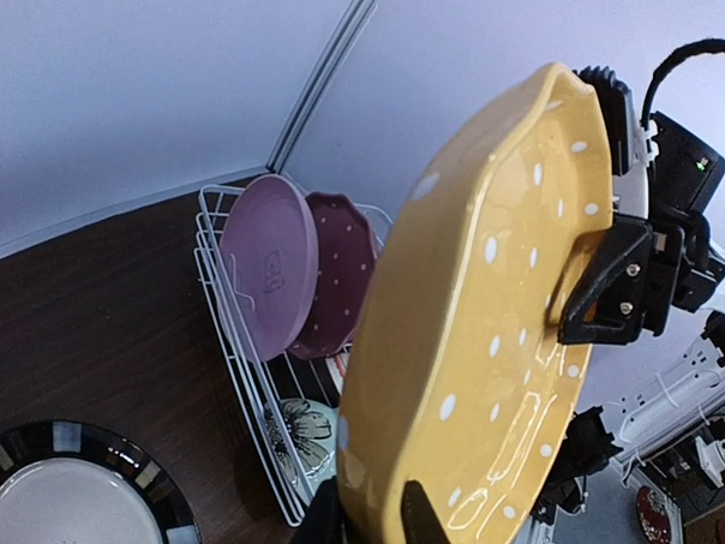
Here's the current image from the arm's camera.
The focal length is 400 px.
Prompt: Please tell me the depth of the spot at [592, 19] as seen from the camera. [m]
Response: 0.489 metres

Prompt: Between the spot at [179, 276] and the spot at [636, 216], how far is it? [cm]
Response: 49.6 centimetres

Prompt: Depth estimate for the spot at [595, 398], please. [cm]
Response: 68.9 centimetres

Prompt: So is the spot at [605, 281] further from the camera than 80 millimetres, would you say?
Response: yes

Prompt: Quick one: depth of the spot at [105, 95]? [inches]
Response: 15.3 inches

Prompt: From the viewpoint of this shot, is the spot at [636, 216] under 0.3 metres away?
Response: yes

